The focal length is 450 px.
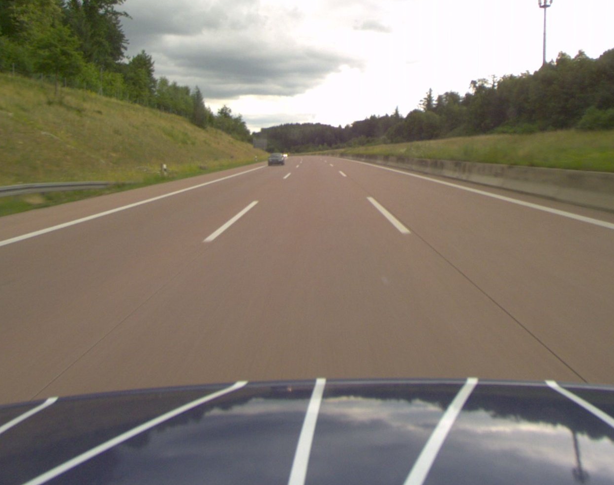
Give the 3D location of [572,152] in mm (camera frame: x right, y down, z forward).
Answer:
(8611, -2910, 13914)

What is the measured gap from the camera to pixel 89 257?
7.83m

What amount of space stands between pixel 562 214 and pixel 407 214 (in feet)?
11.5

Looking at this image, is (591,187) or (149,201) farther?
(149,201)

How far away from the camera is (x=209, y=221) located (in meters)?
11.2

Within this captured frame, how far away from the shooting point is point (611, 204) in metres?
9.45

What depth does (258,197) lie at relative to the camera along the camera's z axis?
16355mm

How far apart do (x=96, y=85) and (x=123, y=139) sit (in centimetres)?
3205

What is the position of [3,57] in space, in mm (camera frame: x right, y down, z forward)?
(-32350, -19755, 45877)

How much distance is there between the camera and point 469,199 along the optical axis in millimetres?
13118

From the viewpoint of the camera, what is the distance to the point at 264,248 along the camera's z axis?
308 inches

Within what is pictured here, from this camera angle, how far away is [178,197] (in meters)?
17.4

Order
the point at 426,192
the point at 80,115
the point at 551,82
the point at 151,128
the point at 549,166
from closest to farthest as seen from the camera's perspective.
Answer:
1. the point at 549,166
2. the point at 426,192
3. the point at 80,115
4. the point at 151,128
5. the point at 551,82

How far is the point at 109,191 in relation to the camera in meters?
19.7

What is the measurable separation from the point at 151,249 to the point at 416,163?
23361mm

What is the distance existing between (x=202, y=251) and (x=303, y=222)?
3.18 meters

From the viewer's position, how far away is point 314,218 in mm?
10972

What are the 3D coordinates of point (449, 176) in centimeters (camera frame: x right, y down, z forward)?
(682, -319, 2097)

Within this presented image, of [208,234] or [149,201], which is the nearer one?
[208,234]

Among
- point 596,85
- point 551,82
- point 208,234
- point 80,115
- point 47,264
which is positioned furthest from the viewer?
point 551,82

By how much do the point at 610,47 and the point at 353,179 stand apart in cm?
6132

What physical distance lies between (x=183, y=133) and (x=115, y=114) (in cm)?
1539

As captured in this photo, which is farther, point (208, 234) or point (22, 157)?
point (22, 157)
